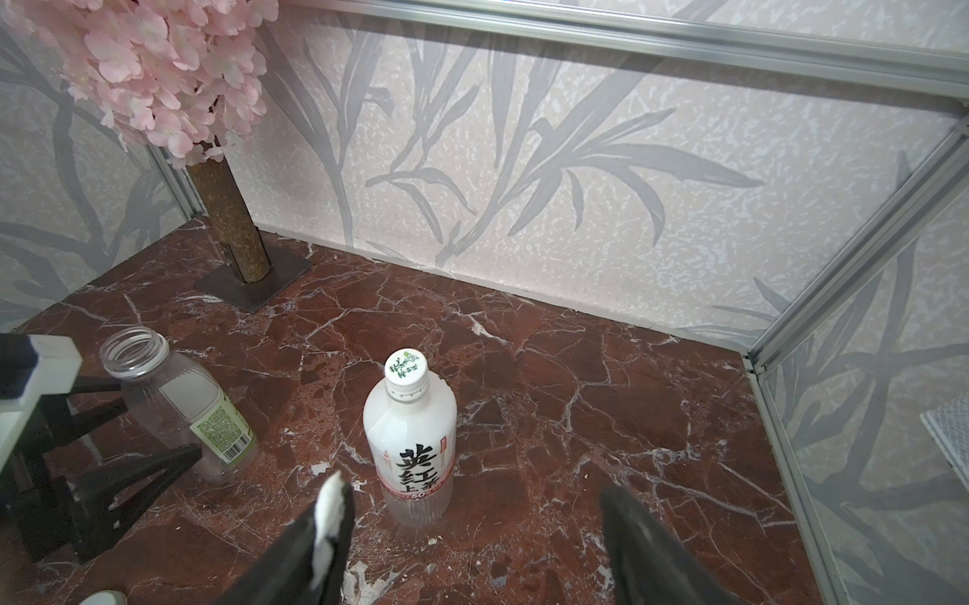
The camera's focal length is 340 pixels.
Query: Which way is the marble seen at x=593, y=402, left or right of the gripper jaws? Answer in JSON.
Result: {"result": "right"}
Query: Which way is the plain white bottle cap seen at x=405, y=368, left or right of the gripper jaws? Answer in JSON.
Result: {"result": "left"}
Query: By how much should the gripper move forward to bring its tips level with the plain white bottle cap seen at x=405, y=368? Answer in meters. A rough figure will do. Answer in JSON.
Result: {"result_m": 0.13}
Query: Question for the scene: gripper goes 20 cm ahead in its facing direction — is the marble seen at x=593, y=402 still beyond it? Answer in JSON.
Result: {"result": true}
